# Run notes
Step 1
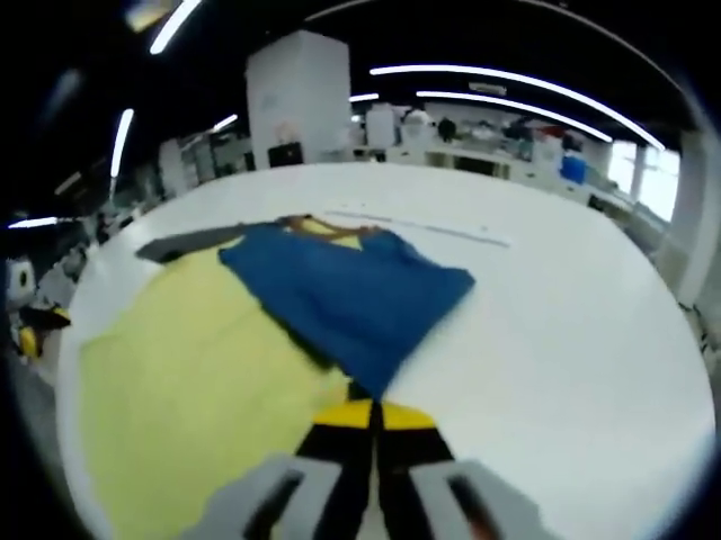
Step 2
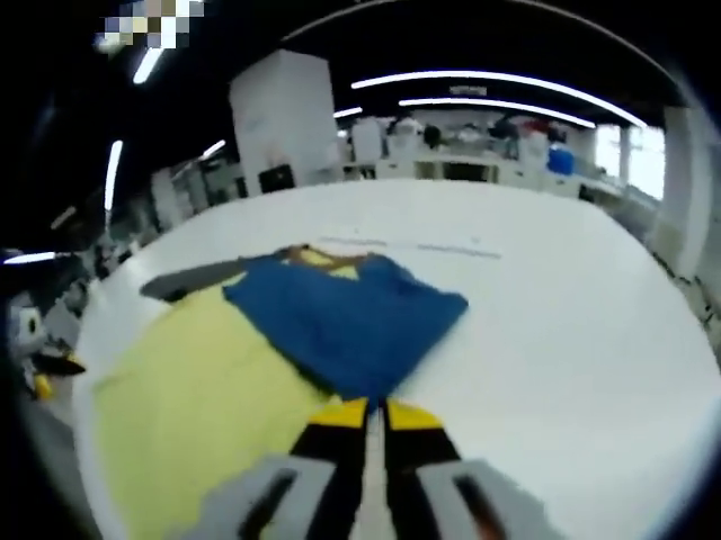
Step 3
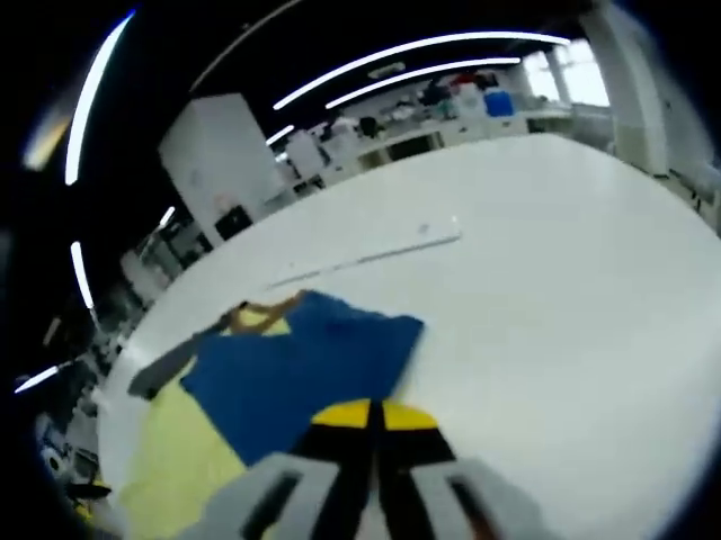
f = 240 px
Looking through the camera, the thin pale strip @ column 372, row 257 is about 275 mm away.
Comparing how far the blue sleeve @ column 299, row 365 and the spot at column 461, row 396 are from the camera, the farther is the blue sleeve @ column 299, row 365.
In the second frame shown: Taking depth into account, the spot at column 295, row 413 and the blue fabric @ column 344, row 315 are 102 mm apart.
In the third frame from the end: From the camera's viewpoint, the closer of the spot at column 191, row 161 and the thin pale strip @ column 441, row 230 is the thin pale strip @ column 441, row 230.
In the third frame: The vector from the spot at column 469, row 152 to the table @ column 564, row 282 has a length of 557 mm.
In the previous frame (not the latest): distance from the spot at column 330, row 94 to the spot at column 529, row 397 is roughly 3733 mm
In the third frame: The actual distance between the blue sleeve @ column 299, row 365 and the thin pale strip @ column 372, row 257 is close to 151 mm.
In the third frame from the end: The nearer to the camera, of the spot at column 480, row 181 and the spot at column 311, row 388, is the spot at column 311, row 388.
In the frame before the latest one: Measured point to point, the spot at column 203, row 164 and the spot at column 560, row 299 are 5981 mm apart.
